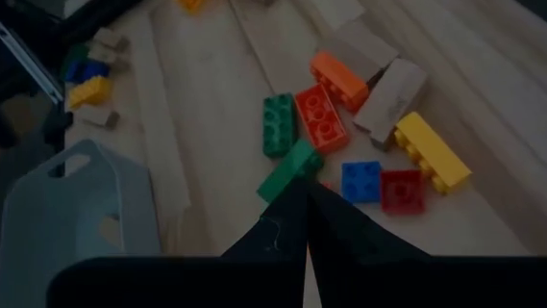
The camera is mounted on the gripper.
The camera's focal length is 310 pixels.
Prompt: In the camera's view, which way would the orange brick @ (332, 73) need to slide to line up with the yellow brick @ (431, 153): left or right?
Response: right

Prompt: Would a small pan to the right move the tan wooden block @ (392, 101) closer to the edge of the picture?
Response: no

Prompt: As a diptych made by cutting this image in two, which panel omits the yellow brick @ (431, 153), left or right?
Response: left

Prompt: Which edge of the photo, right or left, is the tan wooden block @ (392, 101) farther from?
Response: left

